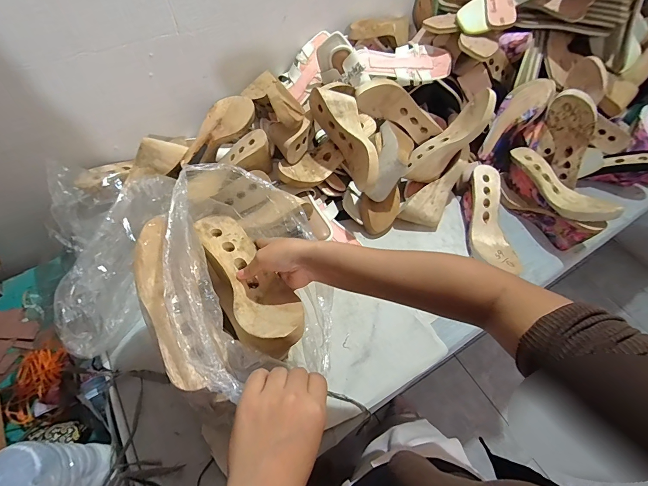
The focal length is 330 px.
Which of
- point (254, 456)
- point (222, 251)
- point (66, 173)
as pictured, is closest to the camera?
point (254, 456)

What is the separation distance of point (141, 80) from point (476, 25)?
70.5cm

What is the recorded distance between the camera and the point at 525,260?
27.56 inches

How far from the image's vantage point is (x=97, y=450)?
0.48m

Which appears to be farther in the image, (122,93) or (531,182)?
(531,182)

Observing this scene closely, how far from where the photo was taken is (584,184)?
31.89 inches

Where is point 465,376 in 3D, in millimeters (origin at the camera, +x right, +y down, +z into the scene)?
(524, 495, 1231)

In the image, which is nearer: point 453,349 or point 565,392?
point 565,392

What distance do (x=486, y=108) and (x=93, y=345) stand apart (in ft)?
2.69

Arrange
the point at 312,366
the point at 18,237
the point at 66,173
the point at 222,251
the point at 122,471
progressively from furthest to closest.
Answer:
the point at 18,237 → the point at 66,173 → the point at 122,471 → the point at 222,251 → the point at 312,366

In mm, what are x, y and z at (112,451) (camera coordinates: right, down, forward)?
(-326, 319, 510)

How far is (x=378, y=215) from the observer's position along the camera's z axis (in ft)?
2.27

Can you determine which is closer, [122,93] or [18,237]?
[122,93]

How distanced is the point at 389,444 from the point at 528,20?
99.6 centimetres

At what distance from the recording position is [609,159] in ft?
2.59

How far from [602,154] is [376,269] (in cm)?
80.5

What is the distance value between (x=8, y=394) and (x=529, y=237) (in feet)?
3.55

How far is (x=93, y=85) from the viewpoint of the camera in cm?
61.1

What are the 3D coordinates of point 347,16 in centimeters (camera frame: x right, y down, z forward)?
(5.5, -51.8, 76.1)

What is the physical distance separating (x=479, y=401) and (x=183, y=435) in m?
1.09

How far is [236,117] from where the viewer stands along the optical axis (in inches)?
27.38

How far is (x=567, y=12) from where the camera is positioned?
28.03 inches

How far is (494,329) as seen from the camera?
0.32 m
